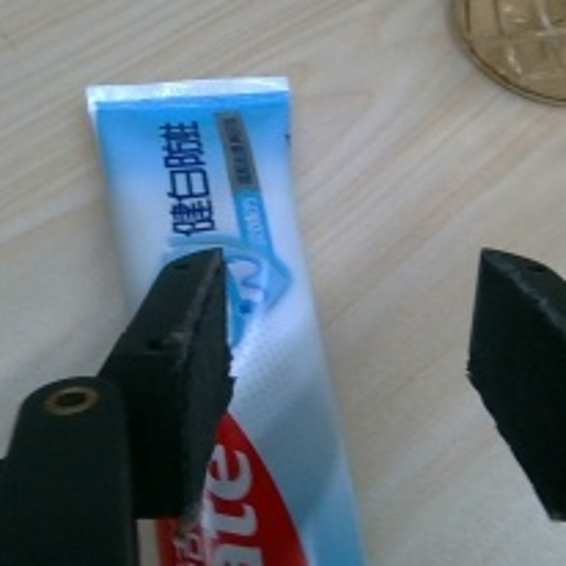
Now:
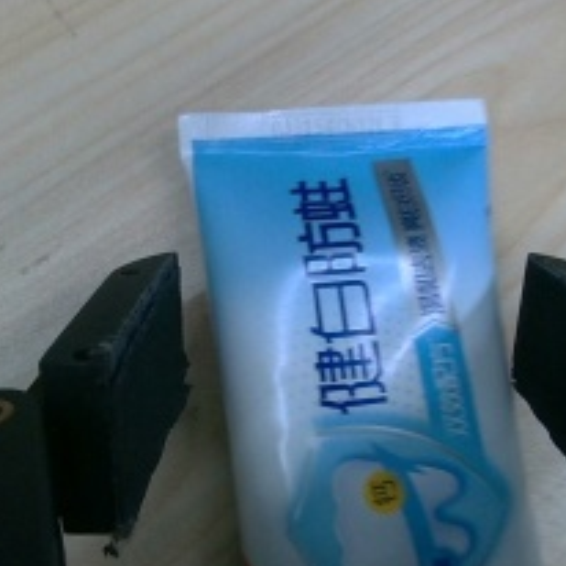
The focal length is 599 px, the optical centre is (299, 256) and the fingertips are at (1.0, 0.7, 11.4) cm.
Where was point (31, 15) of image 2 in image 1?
out of view
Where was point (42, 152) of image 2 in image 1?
out of view
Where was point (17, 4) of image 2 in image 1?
out of view
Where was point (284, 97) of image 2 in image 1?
[159, 82]
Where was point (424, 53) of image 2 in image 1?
[253, 55]
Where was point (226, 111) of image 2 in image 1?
[120, 84]
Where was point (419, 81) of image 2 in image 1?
[248, 71]
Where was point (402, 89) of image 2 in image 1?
[236, 74]
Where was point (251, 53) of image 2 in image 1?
[137, 57]
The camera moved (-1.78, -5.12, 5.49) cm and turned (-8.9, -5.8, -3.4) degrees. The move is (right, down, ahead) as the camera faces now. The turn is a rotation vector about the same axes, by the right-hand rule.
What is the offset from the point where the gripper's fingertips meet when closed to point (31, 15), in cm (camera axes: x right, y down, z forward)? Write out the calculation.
Same point in image 1: out of view, so can't triangulate
Estimated depth ≈ 12.7 cm
Right of the camera = (x - centre x) · depth / focal length = (31 - 299) · 12.7 / 599 = -5.7 cm
Down from the camera = (y - centre y) · depth / focal length = (15 - 256) · 12.7 / 599 = -5.1 cm
From the fingertips = (right, down, depth) - fingertips = (-5.7, -5.1, 12.7) - (1.0, 0.7, 11.4) = (-6.7, -5.8, 1.3) cm
Between the fingers? no
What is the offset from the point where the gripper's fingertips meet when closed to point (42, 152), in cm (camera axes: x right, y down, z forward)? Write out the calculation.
Same point in image 1: out of view, so can't triangulate
Estimated depth ≈ 11.9 cm
Right of the camera = (x - centre x) · depth / focal length = (42 - 299) · 11.9 / 599 = -5.1 cm
Down from the camera = (y - centre y) · depth / focal length = (152 - 256) · 11.9 / 599 = -2.1 cm
From the fingertips = (right, down, depth) - fingertips = (-5.1, -2.1, 11.9) - (1.0, 0.7, 11.4) = (-6.1, -2.8, 0.5) cm
Between the fingers? no
